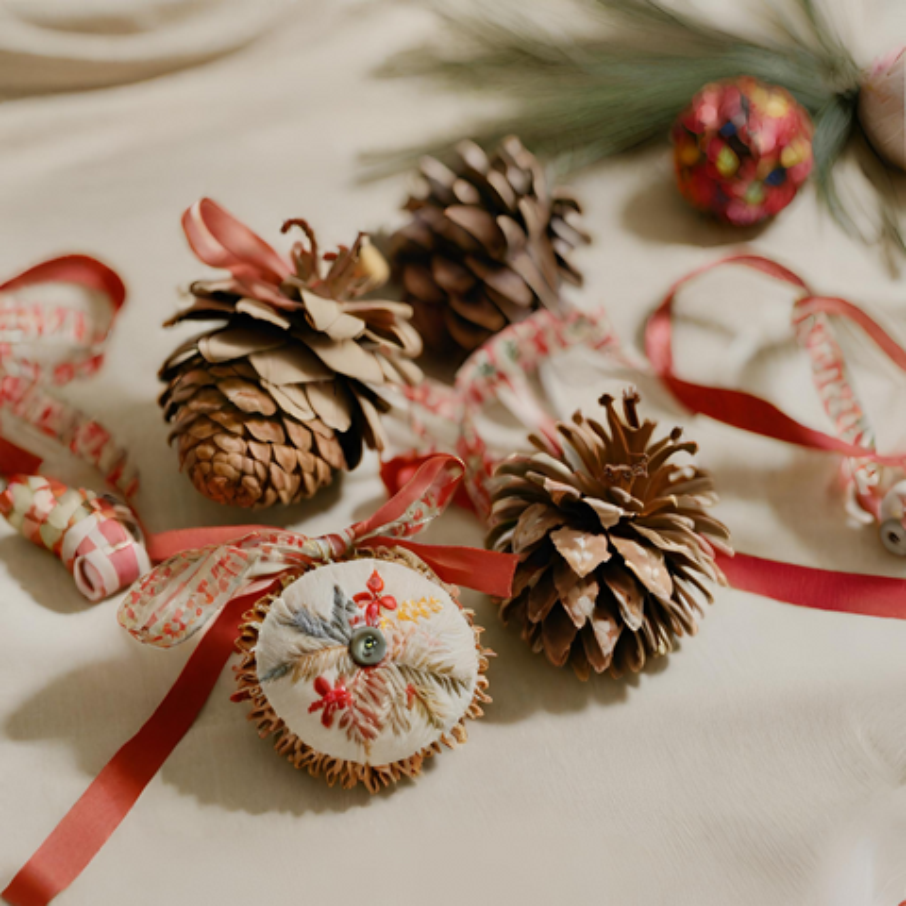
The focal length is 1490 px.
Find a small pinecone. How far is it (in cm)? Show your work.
Pixel: (604, 542)
Opposite edges: (604, 399), (612, 674)
Apparent span = √((612 - 604)² + (674 - 399)²) = 275 px
Real span ≈ 8.0 cm
Distance from the camera = focal length · real span / apparent span = 1490 · 8.0 / 275 = 43.3 cm
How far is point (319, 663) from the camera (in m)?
0.40
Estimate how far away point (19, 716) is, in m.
0.43
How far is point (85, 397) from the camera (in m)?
0.50
